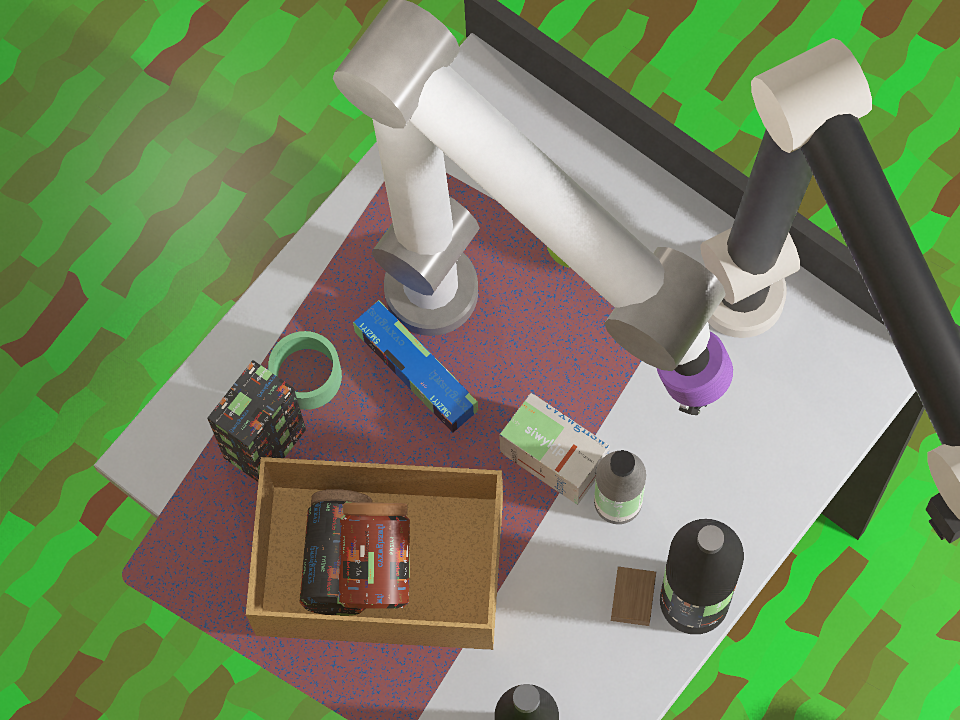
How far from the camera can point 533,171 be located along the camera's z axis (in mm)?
2642

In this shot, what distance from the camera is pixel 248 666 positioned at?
4.015 m

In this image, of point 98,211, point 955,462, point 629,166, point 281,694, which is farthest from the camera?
point 98,211

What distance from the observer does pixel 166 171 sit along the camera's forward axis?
14.111 ft

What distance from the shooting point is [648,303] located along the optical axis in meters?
2.690

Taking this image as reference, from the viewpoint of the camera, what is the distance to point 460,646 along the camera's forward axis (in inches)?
122.13

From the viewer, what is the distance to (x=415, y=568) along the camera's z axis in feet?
10.307

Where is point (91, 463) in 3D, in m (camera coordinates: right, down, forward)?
(-0.650, 0.173, 4.132)

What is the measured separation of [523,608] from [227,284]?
4.221 ft

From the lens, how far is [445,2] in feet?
14.419

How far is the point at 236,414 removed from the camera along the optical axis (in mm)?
3032

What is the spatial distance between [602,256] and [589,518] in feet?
1.905

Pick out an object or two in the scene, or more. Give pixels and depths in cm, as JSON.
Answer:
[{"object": "box", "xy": [415, 366], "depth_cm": 318.9}]

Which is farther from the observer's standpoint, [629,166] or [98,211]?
[98,211]

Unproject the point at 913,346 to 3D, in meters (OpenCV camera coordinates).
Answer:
(0.451, -0.014, 2.573)

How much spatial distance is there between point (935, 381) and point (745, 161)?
1751 millimetres

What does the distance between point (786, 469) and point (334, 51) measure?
1.521m

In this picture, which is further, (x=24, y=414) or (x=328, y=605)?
(x=24, y=414)
